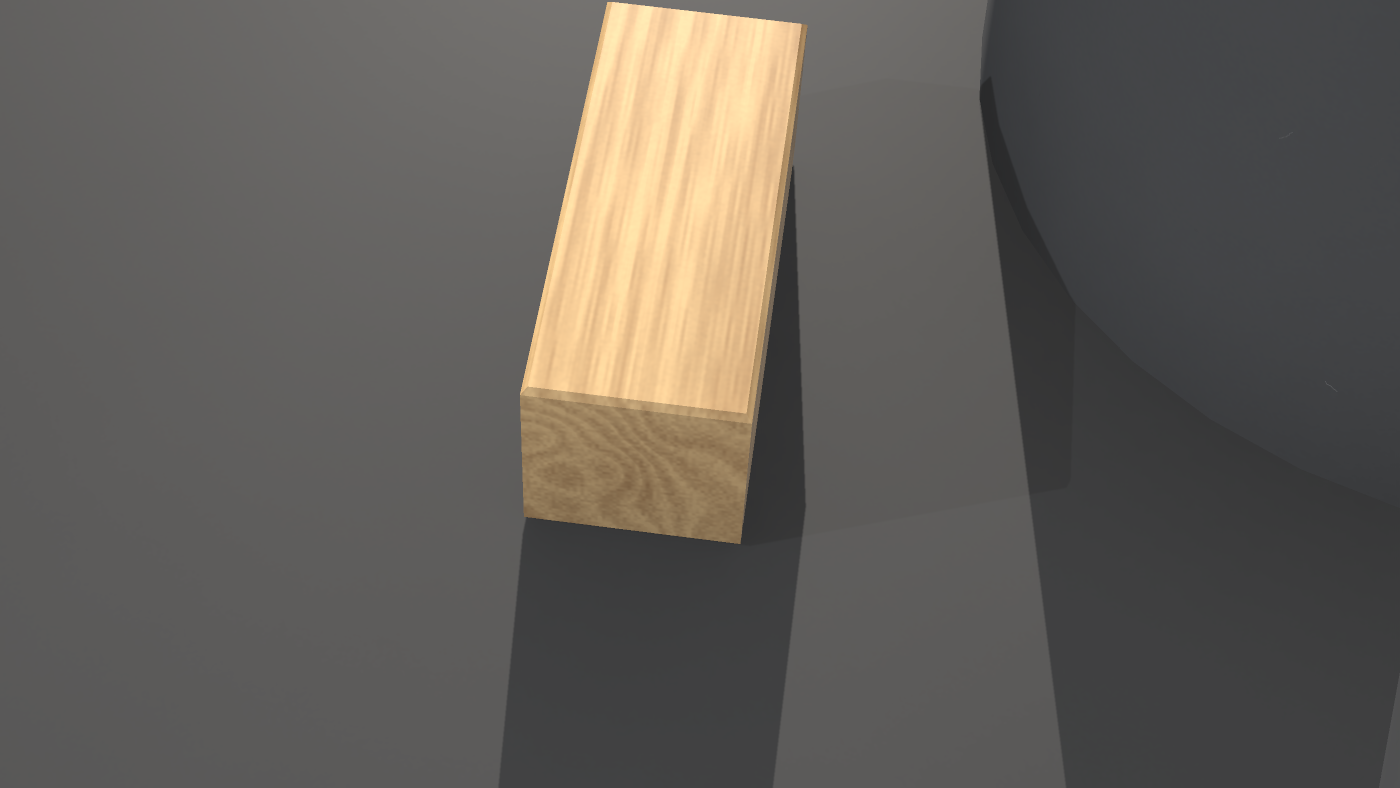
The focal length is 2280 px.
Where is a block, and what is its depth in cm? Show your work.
Position in the image: (663, 276)
Endpoints: (551, 255), (775, 285)
Apparent span = sqrt((775 - 551)**2 + (285 - 255)**2) = 226 px
True span ~ 3.0 cm
Depth = focal length * true span / apparent span = 2280 * 3.0 / 226 = 30.3 cm
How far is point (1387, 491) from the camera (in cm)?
31.4
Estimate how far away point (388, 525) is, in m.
0.307
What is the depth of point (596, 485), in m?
0.300
